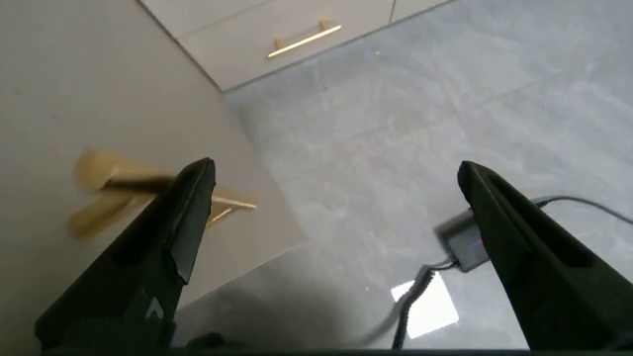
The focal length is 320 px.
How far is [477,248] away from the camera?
2.370 feet

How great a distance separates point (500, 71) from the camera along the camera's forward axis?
2.718 ft

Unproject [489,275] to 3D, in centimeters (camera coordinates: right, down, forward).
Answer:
(41.0, 23.2, 75.4)

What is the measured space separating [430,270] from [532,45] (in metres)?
0.639

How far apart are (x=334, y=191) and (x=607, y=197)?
653 millimetres

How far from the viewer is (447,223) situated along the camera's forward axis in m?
0.772

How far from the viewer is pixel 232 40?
585 millimetres

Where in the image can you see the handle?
[109, 183]

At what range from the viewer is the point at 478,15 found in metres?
0.859

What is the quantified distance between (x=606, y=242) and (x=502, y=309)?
300 millimetres

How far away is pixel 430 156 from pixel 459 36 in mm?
340

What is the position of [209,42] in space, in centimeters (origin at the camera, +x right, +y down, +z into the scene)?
(-18.5, -23.7, 56.6)

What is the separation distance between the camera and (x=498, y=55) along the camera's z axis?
83.6 cm

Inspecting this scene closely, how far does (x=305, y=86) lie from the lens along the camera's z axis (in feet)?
2.821

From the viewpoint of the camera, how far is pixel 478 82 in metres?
0.828
